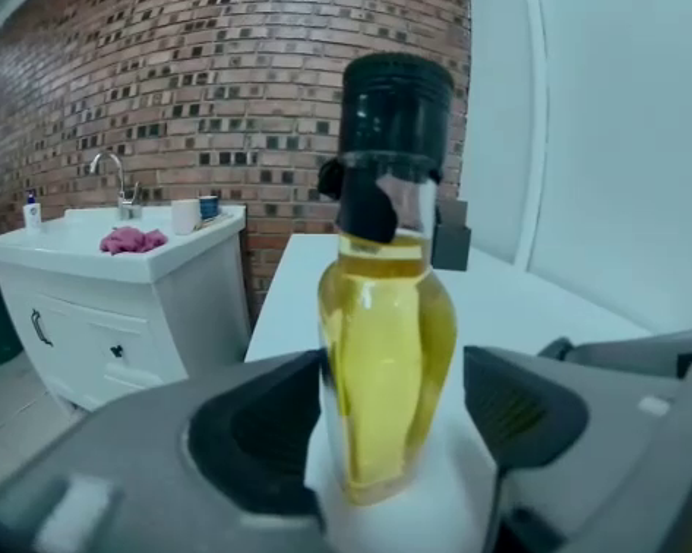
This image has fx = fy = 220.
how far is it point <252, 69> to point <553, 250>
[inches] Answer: 42.6
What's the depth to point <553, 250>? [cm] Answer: 39.4
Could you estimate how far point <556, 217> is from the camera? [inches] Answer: 14.7
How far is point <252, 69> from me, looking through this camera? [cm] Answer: 54.6
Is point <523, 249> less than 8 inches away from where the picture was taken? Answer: No.
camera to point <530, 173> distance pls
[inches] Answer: 16.0
